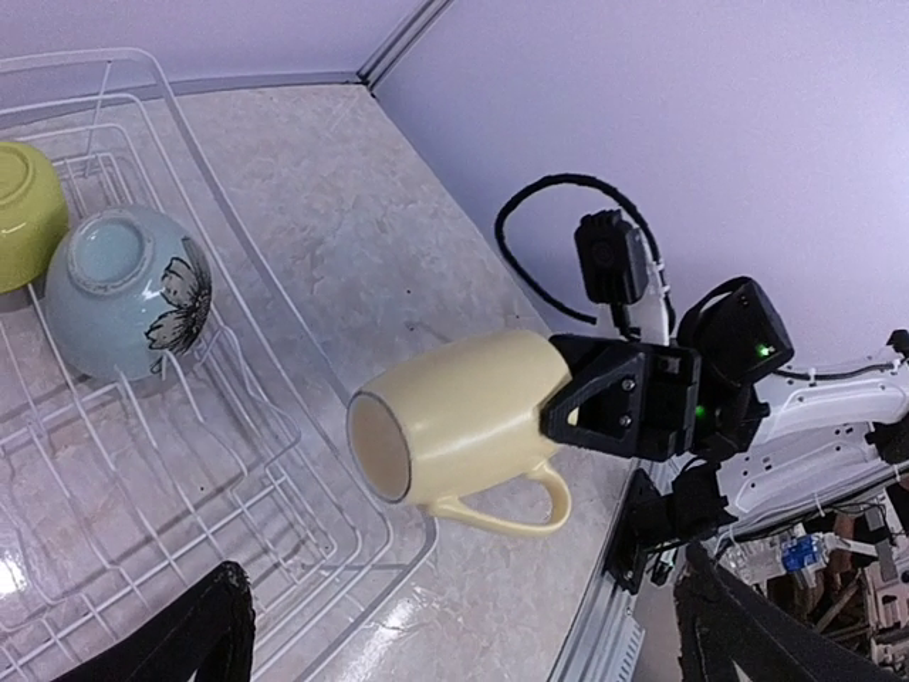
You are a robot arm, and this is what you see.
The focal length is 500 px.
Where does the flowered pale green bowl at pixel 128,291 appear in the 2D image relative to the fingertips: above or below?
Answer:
above
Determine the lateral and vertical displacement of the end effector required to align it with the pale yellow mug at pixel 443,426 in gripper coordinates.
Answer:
0.6 centimetres to the left / 4.4 centimetres down
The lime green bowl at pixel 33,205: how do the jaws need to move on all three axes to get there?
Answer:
25.9 centimetres to the left / 6.4 centimetres up / 17.6 centimetres forward
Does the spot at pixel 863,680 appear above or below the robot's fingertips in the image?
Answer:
below
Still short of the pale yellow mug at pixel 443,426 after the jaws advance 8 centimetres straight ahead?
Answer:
yes
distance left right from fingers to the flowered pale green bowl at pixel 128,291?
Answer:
18.0 centimetres to the left
